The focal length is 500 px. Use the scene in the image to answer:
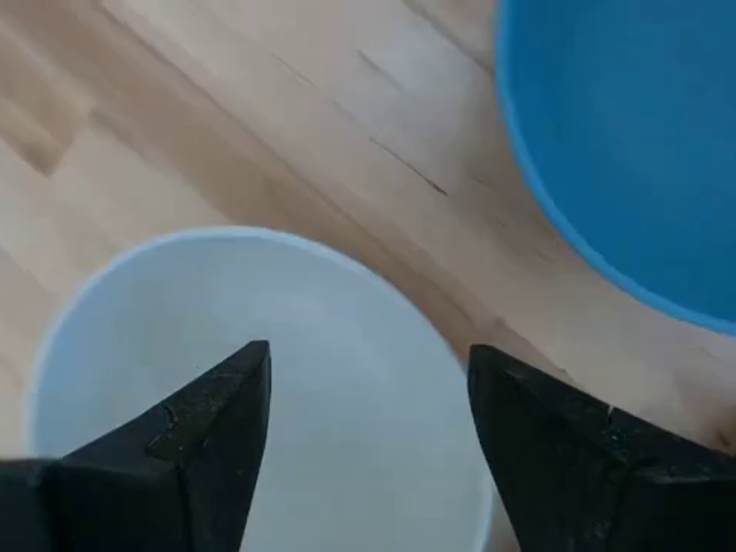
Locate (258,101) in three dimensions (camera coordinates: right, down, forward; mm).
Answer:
(-43, -68, 192)

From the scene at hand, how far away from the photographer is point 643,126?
179 millimetres

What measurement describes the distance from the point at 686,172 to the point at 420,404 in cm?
12.2

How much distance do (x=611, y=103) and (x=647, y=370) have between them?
95mm

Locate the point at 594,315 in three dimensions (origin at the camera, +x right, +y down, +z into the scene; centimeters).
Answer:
(8.1, 1.4, 18.4)

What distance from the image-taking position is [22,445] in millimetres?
211

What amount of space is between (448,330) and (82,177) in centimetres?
16.4

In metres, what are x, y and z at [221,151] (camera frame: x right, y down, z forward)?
(-0.059, -0.050, 0.195)

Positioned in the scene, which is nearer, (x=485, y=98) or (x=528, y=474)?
(x=528, y=474)

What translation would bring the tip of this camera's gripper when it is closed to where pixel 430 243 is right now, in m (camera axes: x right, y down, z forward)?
(0.021, -0.032, 0.079)

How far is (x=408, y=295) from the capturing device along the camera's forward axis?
191mm

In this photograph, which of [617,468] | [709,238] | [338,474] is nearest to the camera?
[617,468]

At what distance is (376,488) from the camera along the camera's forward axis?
0.640ft

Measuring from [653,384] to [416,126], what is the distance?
0.413 feet

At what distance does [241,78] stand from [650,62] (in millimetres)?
147

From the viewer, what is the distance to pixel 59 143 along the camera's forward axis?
0.20 meters

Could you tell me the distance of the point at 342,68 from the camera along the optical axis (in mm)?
188

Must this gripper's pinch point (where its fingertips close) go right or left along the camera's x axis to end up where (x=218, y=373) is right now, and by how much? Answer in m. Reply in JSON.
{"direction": "left", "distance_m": 0.028}

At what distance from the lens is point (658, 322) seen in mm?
183

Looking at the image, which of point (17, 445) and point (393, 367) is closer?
point (393, 367)

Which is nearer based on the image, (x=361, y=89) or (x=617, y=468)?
(x=617, y=468)

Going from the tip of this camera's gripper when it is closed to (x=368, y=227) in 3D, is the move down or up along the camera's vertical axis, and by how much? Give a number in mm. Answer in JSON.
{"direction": "up", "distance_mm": 38}

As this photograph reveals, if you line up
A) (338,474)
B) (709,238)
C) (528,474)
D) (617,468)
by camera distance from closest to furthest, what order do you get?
(617,468) → (528,474) → (709,238) → (338,474)

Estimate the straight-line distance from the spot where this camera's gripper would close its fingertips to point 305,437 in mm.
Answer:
102

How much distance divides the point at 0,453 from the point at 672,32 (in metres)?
0.32

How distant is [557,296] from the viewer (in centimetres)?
18.5

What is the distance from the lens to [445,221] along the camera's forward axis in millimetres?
188
